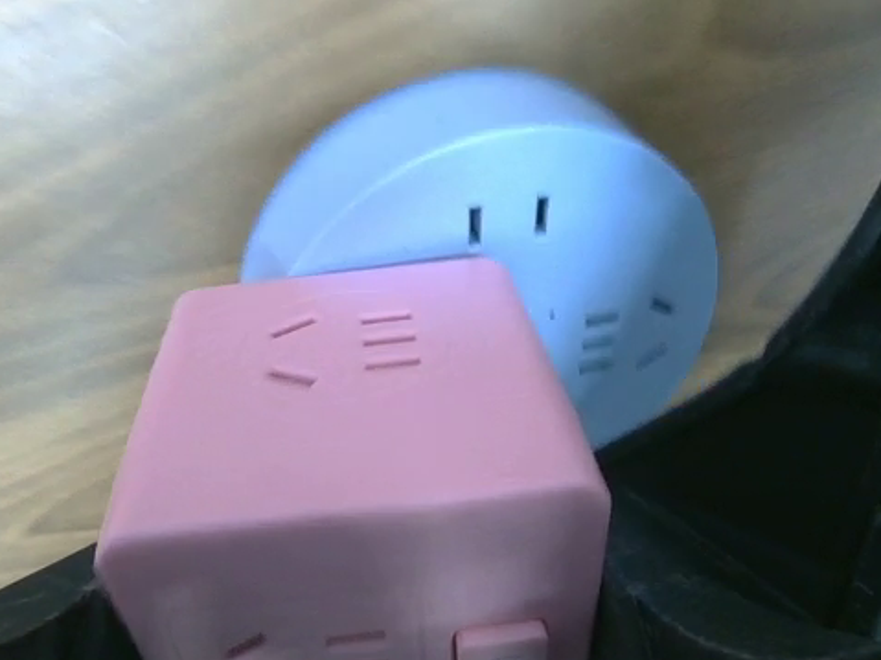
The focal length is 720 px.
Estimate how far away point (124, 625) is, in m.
0.090
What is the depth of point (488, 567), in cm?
8.8
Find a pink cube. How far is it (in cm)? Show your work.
Position in the image: (355, 532)
Edges: (98, 553), (608, 494)
Apparent size = √((608 − 98)² + (553 − 494)²) = 513 px
Real size ≈ 6.0 cm
Distance from the camera = focal length × real size ÷ apparent size = 720 × 6.0 ÷ 513 = 8.4 cm
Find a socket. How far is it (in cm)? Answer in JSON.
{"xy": [503, 164], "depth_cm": 13.2}
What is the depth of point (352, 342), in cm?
11.1
